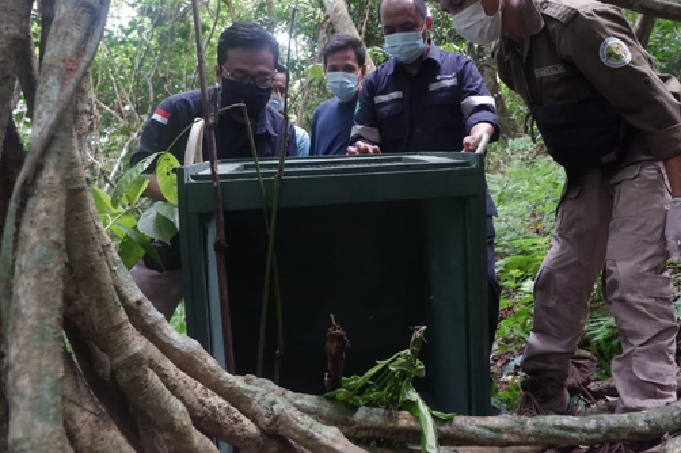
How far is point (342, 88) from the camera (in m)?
3.555
